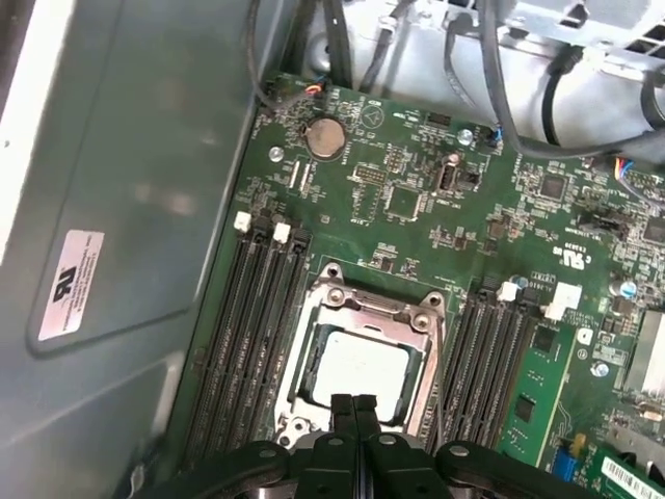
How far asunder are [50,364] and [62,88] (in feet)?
0.240

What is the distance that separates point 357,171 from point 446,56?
0.276 feet

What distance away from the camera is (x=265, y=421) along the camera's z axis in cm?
21.9

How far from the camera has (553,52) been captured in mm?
228

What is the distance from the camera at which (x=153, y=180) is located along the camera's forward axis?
0.141m

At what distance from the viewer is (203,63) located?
0.153m

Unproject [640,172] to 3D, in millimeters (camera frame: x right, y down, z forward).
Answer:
(164, -43, 216)

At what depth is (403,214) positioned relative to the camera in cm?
21.9

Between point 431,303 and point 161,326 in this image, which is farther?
point 431,303

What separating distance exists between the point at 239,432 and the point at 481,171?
0.623 feet

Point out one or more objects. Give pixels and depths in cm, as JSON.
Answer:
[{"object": "cover", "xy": [366, 304], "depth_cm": 21.3}, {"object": "cpu", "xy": [363, 377], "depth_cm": 21.0}]

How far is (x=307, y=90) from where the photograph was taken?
0.201m

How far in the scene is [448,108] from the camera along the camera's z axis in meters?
0.232

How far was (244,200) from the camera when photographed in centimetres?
22.2

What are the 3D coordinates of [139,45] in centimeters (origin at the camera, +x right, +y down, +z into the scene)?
(-5.2, -5.7, 11.2)

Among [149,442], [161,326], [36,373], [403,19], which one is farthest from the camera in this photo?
[403,19]

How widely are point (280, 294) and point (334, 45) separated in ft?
0.464

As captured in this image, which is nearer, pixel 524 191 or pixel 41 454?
pixel 41 454
